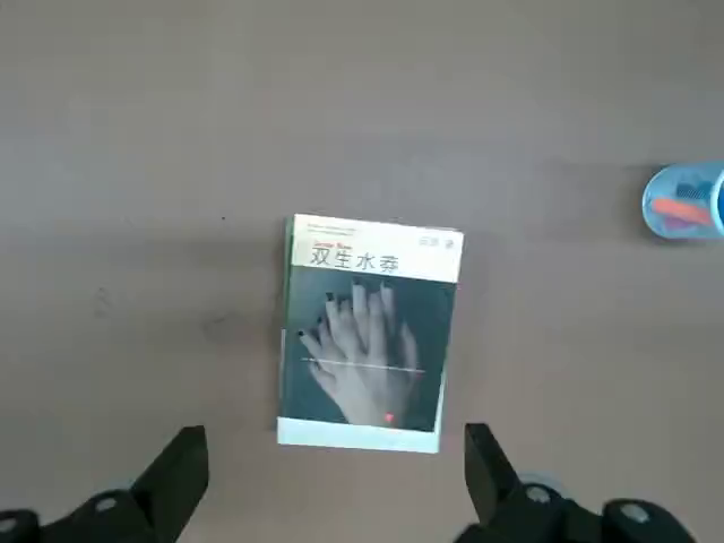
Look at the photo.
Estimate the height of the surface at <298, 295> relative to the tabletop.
about 4.9 cm
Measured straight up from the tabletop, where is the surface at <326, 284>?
about 5.0 cm
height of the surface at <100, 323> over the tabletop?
about 0.0 cm
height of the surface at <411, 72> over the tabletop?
about 0.0 cm
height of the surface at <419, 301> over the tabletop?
about 5.4 cm
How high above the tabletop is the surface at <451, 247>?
about 6.1 cm
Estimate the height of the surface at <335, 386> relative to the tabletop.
about 4.6 cm
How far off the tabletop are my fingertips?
about 33.5 cm
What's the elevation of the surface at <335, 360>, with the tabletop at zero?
about 4.6 cm
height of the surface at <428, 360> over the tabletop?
about 5.3 cm
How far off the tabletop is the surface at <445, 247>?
about 6.0 cm
